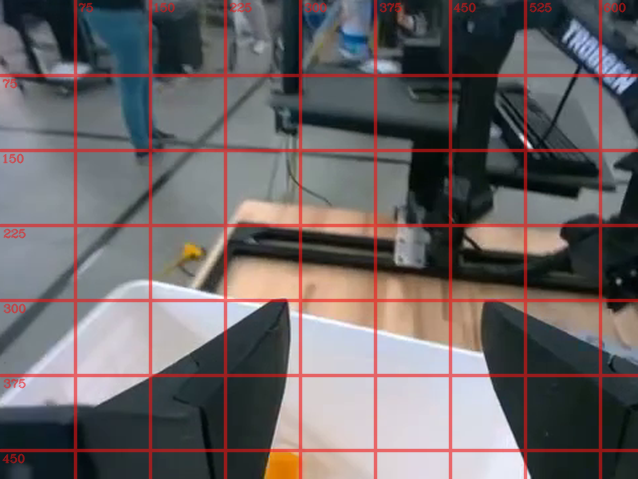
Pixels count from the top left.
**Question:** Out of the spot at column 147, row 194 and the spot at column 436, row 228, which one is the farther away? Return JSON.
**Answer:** {"value": "spot at column 147, row 194"}

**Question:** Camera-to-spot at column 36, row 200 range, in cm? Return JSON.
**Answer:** {"value_cm": 256.2}

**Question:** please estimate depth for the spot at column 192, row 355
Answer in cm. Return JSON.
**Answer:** {"value_cm": 7.6}

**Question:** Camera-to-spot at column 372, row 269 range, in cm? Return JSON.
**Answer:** {"value_cm": 74.1}

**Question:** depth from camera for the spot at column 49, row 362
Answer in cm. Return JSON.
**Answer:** {"value_cm": 32.7}

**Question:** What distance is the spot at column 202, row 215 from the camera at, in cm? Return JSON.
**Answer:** {"value_cm": 244.7}

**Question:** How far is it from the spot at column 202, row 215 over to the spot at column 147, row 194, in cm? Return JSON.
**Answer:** {"value_cm": 42.6}

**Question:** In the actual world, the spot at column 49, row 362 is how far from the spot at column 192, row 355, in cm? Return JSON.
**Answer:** {"value_cm": 31.4}

